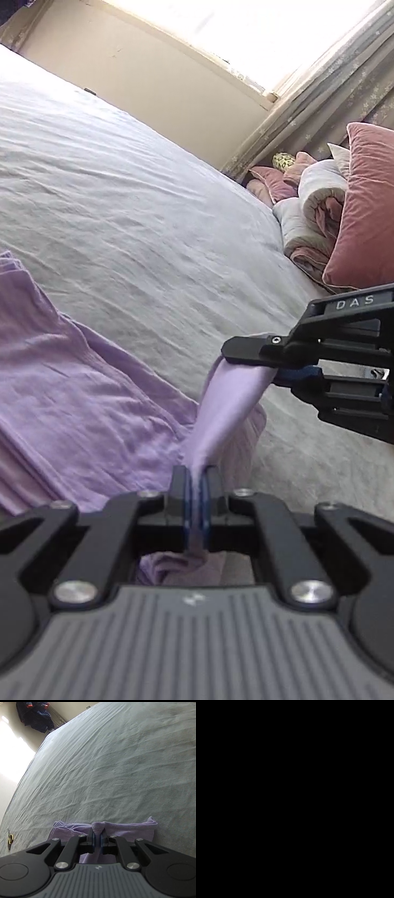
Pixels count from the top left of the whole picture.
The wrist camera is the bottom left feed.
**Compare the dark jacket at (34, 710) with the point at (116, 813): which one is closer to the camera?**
The point at (116, 813) sits closer.

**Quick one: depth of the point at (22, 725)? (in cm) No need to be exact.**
168 cm or so.

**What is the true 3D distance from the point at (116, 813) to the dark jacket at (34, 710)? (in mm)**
Around 2425 mm.

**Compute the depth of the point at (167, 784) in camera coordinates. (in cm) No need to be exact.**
Roughly 21 cm from the viewpoint.

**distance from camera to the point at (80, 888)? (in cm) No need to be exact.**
The camera is 4 cm from the point at (80, 888).

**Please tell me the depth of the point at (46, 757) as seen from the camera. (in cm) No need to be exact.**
It's about 87 cm away.

